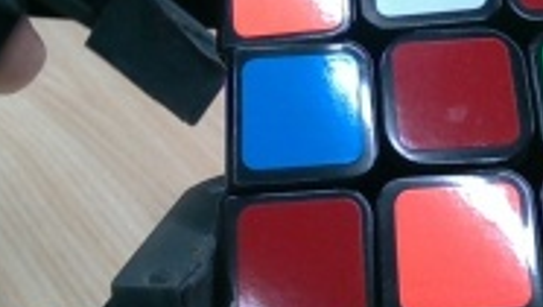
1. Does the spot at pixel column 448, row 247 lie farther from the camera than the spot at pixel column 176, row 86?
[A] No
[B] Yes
[A] No
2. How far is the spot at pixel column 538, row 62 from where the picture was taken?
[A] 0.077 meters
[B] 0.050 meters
[A] 0.077 meters
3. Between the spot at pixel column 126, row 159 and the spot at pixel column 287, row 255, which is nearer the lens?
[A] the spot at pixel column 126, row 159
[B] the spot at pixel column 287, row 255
[B] the spot at pixel column 287, row 255
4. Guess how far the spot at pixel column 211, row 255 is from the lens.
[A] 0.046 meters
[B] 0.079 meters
[B] 0.079 meters
